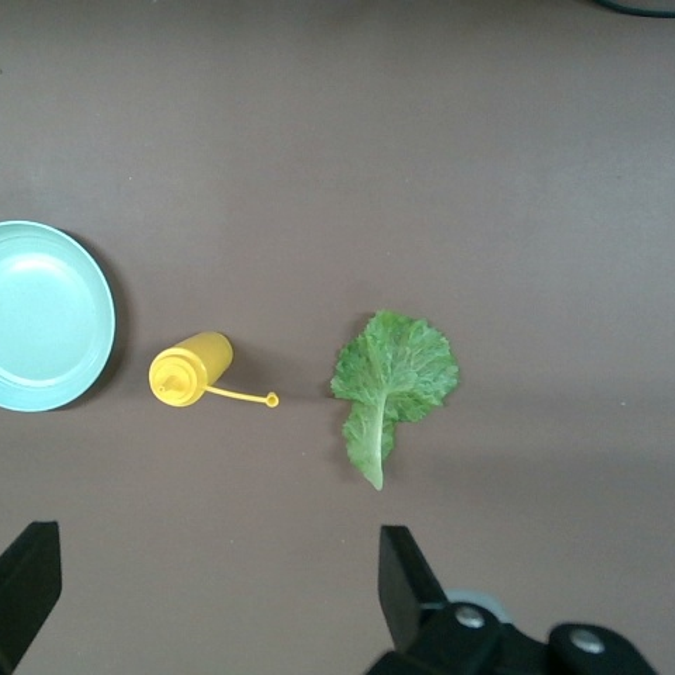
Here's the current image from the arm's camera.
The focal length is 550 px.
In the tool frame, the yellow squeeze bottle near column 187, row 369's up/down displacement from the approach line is 0.3 inches up.
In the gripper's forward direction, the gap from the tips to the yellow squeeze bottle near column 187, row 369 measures 10.3 inches.
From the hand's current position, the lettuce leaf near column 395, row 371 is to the right.
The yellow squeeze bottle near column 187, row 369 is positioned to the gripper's left.
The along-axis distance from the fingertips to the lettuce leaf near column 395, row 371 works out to 14.7 inches.
